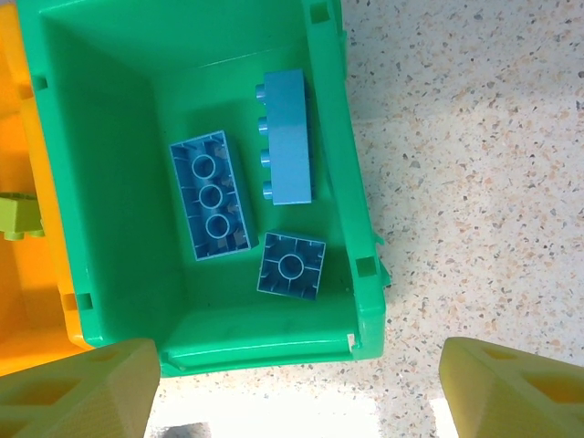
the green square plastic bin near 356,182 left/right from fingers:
Right: 0.8 inches
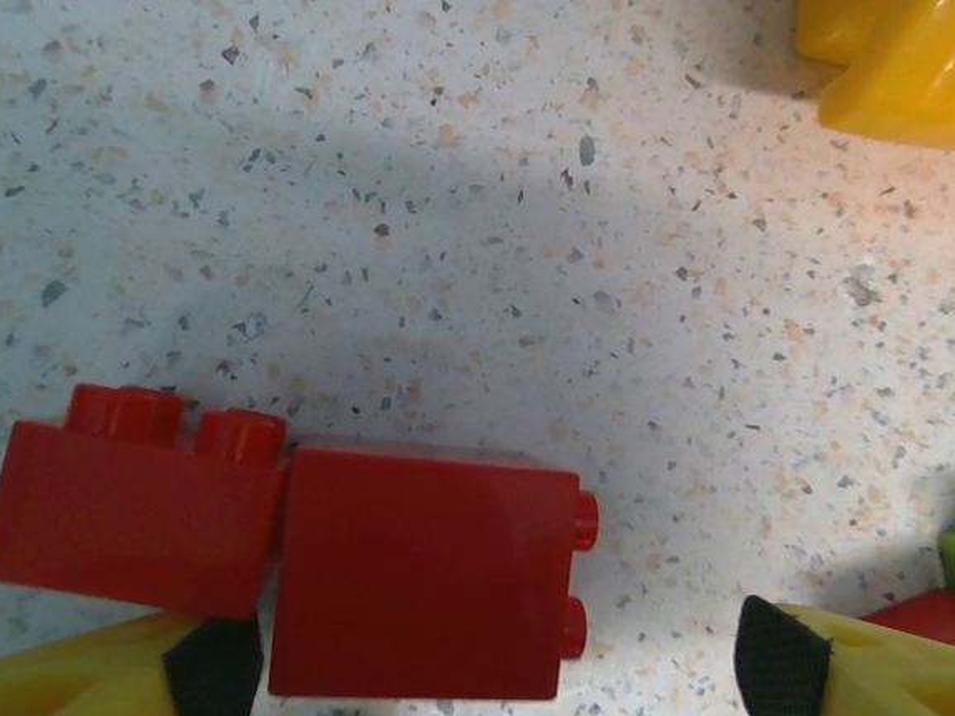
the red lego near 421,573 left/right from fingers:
Left: 0.4 inches
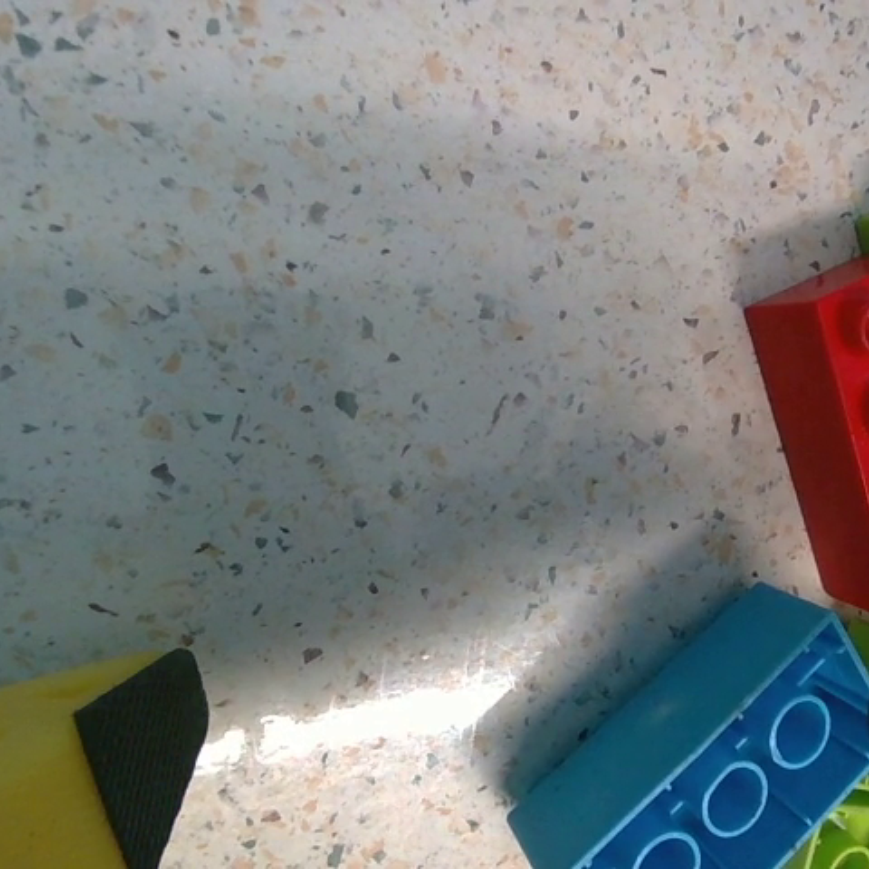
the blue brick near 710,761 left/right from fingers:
Right: 1.1 inches
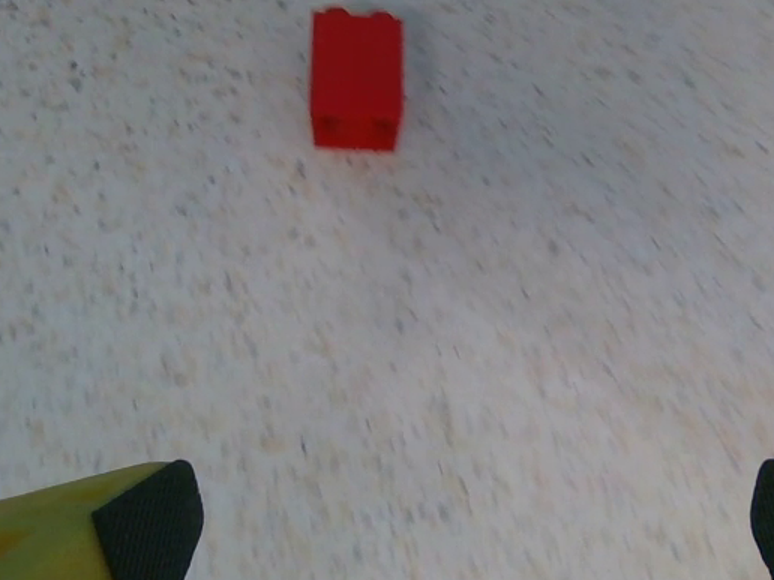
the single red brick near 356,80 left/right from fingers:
Left: 1.7 inches
